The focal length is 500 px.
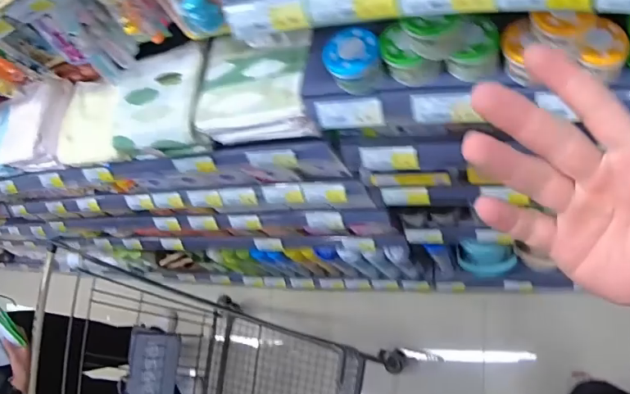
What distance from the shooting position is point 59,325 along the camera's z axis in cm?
113.9

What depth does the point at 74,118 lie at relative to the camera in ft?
3.068

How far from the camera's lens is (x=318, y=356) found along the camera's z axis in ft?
4.373

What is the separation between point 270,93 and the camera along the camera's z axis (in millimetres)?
718

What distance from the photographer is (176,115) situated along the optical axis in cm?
78.0

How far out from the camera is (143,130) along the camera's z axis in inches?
32.12

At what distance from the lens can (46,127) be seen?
933mm

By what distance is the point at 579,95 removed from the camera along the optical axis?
0.220 meters

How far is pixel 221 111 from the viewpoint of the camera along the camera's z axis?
0.769 m
